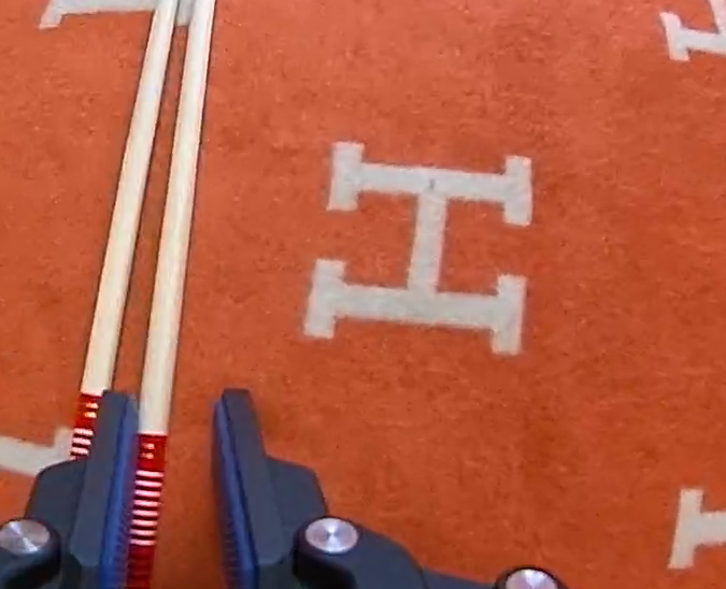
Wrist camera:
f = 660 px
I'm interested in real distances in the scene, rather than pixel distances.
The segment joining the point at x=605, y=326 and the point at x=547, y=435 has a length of 1.0 inches.
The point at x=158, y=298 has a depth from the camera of 5.3 inches.
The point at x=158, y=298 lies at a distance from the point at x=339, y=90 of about 2.5 inches.
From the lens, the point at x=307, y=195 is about 5.7 inches away.
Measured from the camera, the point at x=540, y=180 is 5.8 inches away.
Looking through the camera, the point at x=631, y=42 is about 6.2 inches away.
